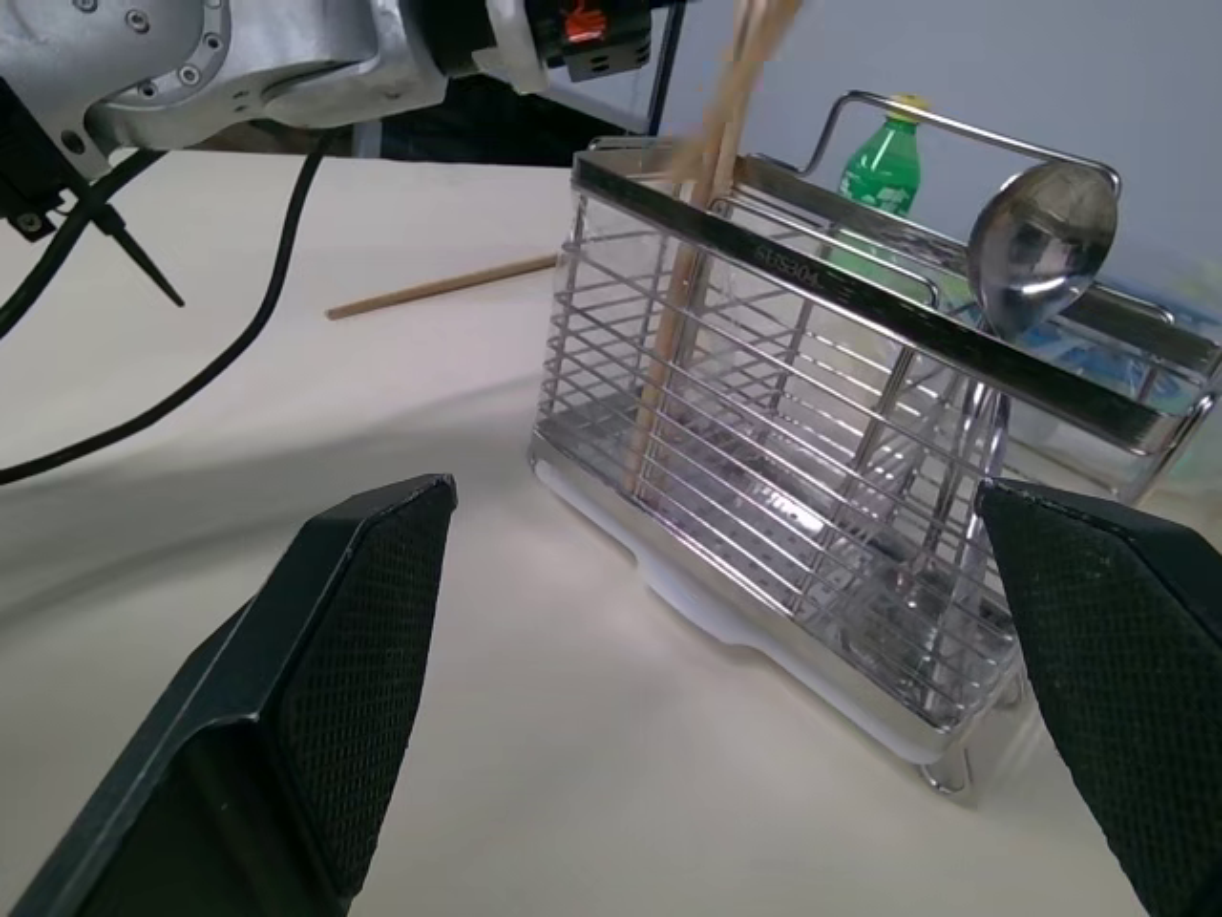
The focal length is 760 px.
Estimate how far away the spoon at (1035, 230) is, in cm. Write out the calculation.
Actual size ~ 4.0 cm
Edge pixels: (1003, 188), (1082, 293)
Apparent size = sqrt((1082 - 1003)**2 + (293 - 188)**2) = 131 px
Depth = focal length * actual size / apparent size = 760 * 4.0 / 131 = 23.2 cm
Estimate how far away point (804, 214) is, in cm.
29.6
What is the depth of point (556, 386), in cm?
31.6
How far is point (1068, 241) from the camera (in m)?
0.227
